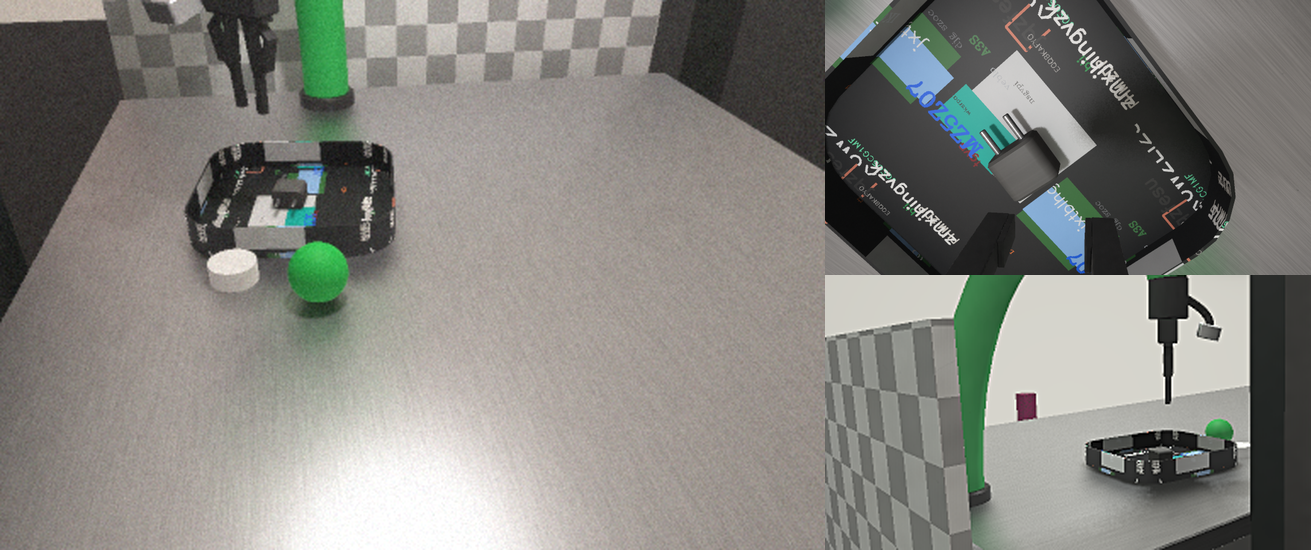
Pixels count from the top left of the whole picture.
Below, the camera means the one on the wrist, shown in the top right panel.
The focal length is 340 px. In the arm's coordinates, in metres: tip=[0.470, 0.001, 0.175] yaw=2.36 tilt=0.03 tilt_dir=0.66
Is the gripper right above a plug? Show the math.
Plug: pixel (1022, 163)
Going straight down, the gripper lands at: (1067, 136)
Gap right in the image ≈ -0.026 m
Gap up in the image ≈ -0.011 m
Image right, in the arm's axes = (cos(yaw), sin(yaw)) = (cos(2.36), sin(2.36)) = (-0.710, 0.704)
Image up, in the arm's axes = (-sin(yaw), cos(yaw)) = (-0.704, -0.710)
Move = gap right * image right + gap up * image up = -0.026 * (-0.710, 0.704) + (-0.011) * (-0.704, -0.710) = (0.026, -0.010) m
Goal = tip + move = (0.470, 0.001) + (0.026, -0.010) = (0.496, -0.009) m
Length of the move = sqrt(0.026^2 + (-0.010)^2) = 0.028 m
Lined up (within 0.02 m)? 0.028 >= 0.02, so no
